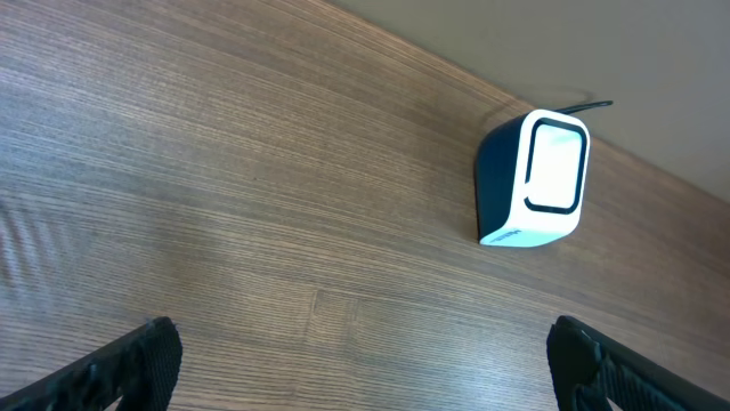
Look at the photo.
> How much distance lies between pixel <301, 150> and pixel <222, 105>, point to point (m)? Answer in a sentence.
Measured point to point, pixel <301, 150> and pixel <222, 105> are 0.075 m apart.
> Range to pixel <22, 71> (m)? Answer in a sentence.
Along the camera's viewing axis, pixel <22, 71> is 0.263 m out.
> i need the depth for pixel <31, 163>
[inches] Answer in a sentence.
The depth of pixel <31, 163> is 9.9 in.
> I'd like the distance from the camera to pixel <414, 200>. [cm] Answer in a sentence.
From where the picture was taken, pixel <414, 200> is about 36.5 cm away.
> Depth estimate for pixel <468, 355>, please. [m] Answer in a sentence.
Along the camera's viewing axis, pixel <468, 355> is 0.346 m out.
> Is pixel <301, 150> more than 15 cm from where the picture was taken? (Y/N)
Y.
